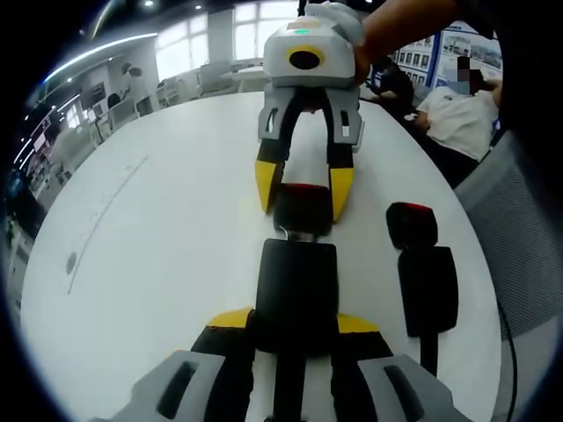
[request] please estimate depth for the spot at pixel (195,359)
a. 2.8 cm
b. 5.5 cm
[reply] b
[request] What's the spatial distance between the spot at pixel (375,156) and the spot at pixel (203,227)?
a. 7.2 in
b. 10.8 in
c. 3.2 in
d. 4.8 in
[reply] b
